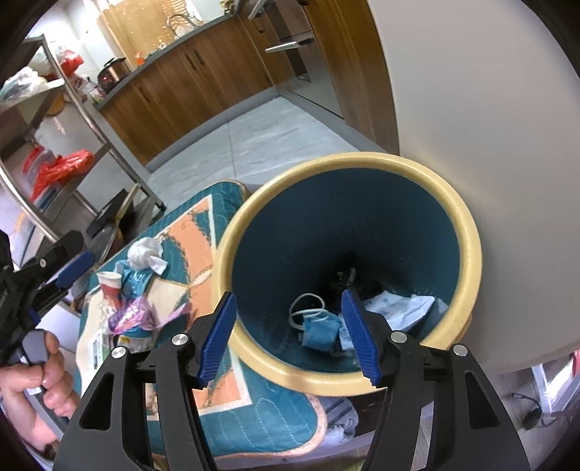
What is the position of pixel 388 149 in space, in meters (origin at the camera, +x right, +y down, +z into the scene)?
(0.234, -0.215, 0.468)

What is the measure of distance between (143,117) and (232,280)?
1.687 m

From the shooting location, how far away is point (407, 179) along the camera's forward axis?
0.213m

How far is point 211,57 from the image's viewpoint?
1058mm

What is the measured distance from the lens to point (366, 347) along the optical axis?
77mm

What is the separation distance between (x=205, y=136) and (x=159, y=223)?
133.4 centimetres

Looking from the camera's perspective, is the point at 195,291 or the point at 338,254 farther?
the point at 338,254

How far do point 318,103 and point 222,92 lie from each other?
3.060 feet

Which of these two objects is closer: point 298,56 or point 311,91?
point 298,56

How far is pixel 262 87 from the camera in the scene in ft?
4.378

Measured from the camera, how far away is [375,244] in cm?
33.9

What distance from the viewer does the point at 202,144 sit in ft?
4.444

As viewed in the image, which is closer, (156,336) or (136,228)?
(156,336)

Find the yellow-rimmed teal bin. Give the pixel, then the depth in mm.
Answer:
(468,261), 131 mm

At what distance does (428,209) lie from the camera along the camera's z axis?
0.204 metres

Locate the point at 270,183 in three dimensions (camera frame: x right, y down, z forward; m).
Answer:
(-0.026, -0.070, 0.273)

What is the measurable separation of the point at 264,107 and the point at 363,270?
1.429 m

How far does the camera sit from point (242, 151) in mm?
1006
